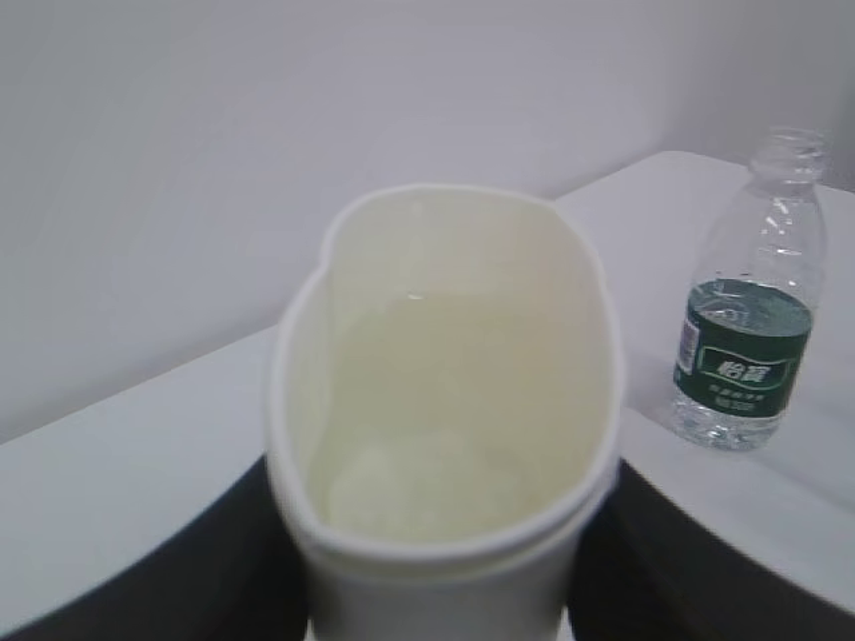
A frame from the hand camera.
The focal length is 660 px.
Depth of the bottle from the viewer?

0.326m.

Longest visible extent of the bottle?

0.177m.

